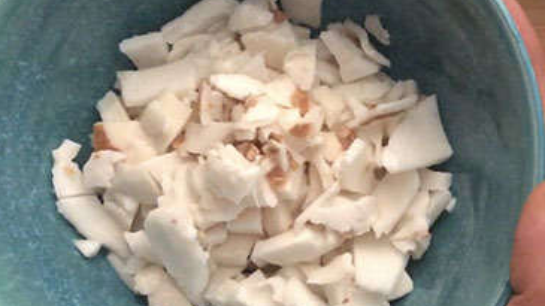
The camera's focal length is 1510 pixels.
the coconut piece at (x=179, y=248) estimated length (cm): 3.2
Distance (the coconut piece at (x=179, y=248), the chopped coconut meat at (x=259, y=170)) (cm): 3.5
